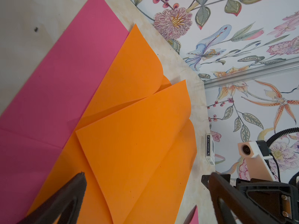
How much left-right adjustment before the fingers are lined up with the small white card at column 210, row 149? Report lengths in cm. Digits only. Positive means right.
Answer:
23.1
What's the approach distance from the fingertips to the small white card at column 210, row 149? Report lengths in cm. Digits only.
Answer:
28.6
